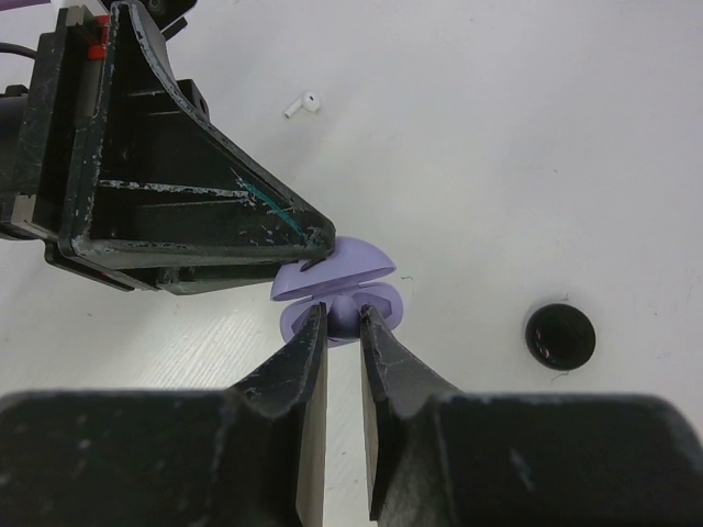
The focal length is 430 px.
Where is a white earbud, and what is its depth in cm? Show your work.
Location: (309, 101)
Edges: (289, 106), (320, 100)
Size in pixels = √((320 - 289)² + (106 - 100)²) = 32 px
Real size ≈ 2.7 cm
Distance from the camera = focal length · real size / size in pixels = 430 · 2.7 / 32 = 36.3 cm
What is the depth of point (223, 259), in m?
0.144
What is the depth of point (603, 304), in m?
0.332
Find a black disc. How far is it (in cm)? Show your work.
Location: (560, 334)
Edges: (525, 337), (594, 337)
Size in pixels = 594 - 525 = 69 px
Real size ≈ 4.8 cm
Distance from the camera = focal length · real size / size in pixels = 430 · 4.8 / 69 = 29.9 cm
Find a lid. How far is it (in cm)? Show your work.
Location: (357, 262)
Edges: (273, 285), (379, 250)
Size in pixels = √((379 - 273)² + (285 - 250)²) = 112 px
Real size ≈ 4.0 cm
Distance from the camera = focal length · real size / size in pixels = 430 · 4.0 / 112 = 15.4 cm
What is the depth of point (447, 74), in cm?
37.4
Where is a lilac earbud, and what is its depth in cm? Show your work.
Location: (337, 282)
Edges: (326, 260), (351, 341)
Size in pixels = √((351 - 326)² + (341 - 260)²) = 85 px
Real size ≈ 3.2 cm
Distance from the camera = focal length · real size / size in pixels = 430 · 3.2 / 85 = 16.2 cm
